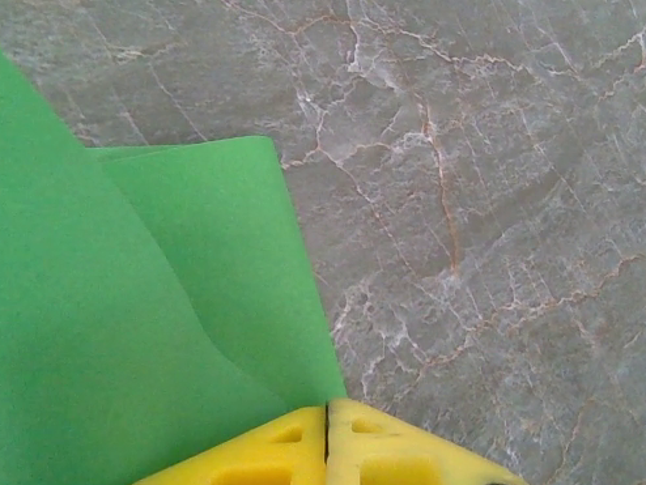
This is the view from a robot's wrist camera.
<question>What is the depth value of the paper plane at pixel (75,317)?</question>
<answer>That's 7.3 centimeters.</answer>
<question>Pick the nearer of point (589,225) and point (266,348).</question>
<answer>Point (266,348) is in front.</answer>
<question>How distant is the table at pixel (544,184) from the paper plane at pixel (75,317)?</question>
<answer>The distance is about 12.5 centimeters.</answer>
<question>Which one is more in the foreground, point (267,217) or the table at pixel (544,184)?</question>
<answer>Point (267,217) is closest.</answer>
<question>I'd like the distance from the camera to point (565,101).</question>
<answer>That's 15.9 centimeters.</answer>
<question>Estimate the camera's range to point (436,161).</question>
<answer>Somewhere near 12.6 centimeters.</answer>
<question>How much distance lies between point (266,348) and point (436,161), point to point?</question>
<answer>I get 6.5 centimeters.</answer>
